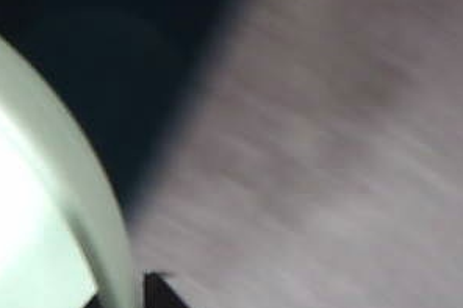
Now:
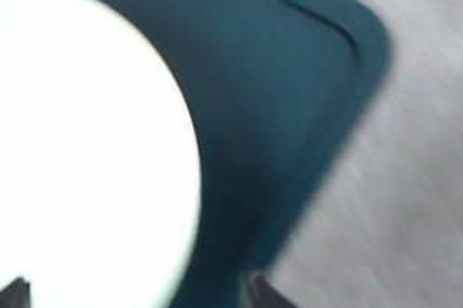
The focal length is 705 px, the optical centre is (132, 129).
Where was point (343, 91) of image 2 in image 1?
out of view
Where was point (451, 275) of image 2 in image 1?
[411, 73]
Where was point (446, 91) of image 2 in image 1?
out of view
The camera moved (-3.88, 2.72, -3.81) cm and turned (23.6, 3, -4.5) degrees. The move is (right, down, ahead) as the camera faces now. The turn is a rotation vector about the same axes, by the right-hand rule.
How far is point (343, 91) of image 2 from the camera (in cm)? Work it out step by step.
In image 1: out of view, so can't triangulate
Depth by eye ≈ 26.3 cm
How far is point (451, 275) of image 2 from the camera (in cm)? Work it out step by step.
In image 1: (411, 73)
Lens distortion: small
With the camera's turn undone = (411, 73) rotated by (-23.6, -3, 4.5) degrees = (376, 393)
Parallax in y = 393 - 275 = 118 px
Pixels from centre = 393 - 129 = 264 px
Depth = (focal length × move down - pixels from centre × move ahead) / parallax = (705 × 2.72 - 264 × (-3.81)) / 118 = (1917.6 - (-1005.84)) / 118 = 2923.44 / 118 = 24.8 cm
